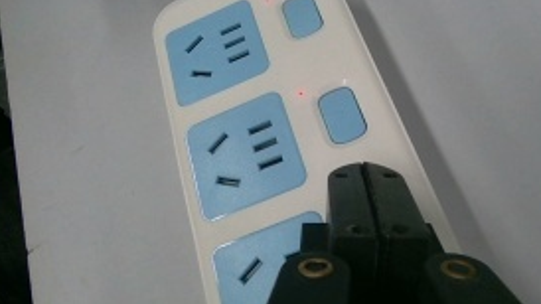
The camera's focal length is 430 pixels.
Query: Does the blue switch seen at column 342, row 115 measure less than 3cm from side to side? Return a boolean.
Result: True
Query: Tell me how far into the scene the power strip seen at column 281, row 109 sits, measured from the camera.
Result: 13.5cm
Query: What's the distance to the blue switch seen at column 342, row 115 from the camera position?
Result: 13.0cm
Query: distance from the power strip seen at column 281, row 109 to the blue switch seen at column 342, row 115?
Result: 2.0cm
